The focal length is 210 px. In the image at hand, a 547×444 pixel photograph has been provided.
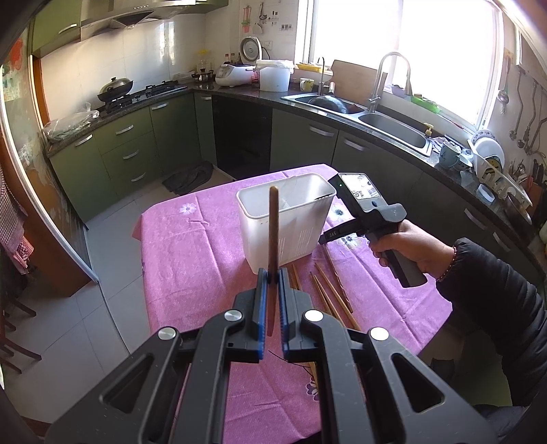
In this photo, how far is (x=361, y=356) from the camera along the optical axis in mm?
63

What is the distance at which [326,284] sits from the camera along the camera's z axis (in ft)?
1.23

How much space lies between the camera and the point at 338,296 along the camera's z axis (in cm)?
35.5

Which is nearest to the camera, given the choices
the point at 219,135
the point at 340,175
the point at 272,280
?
the point at 272,280

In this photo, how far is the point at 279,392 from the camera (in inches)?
9.44

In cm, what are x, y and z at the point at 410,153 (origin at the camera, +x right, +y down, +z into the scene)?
(53.0, -26.9, 64.7)

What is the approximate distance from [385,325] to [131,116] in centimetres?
177.2

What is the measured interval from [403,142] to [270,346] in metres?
0.88

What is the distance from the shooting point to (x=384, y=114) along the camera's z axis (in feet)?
3.35

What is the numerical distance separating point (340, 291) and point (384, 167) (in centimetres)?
63.7

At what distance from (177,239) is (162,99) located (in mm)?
1428

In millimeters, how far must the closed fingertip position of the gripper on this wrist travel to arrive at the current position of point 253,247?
186

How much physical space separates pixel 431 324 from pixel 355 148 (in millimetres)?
739

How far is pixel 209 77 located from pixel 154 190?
1179mm

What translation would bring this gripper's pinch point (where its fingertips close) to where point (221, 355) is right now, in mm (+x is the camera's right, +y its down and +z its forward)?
(-16, 9, -72)

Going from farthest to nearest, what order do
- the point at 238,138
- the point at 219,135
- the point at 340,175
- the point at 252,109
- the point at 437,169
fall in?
the point at 219,135, the point at 238,138, the point at 252,109, the point at 437,169, the point at 340,175

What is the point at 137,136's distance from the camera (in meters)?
1.28

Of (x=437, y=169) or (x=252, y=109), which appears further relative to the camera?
(x=252, y=109)

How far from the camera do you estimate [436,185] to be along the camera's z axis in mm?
624

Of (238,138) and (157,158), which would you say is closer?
(238,138)

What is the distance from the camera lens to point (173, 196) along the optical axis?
1.63 meters

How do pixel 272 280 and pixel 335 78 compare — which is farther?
pixel 335 78

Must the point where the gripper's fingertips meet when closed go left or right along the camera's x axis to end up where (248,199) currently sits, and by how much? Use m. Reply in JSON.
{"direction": "left", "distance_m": 0.034}

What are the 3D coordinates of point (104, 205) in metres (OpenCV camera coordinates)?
(-1.398, -0.150, 1.343)

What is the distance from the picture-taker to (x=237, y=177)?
1.63 meters

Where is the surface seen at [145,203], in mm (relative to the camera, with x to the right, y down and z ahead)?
(-1070, -170, 1552)

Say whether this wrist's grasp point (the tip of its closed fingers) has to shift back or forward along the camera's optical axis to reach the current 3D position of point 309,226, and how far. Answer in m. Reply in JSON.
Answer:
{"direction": "forward", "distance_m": 0.207}
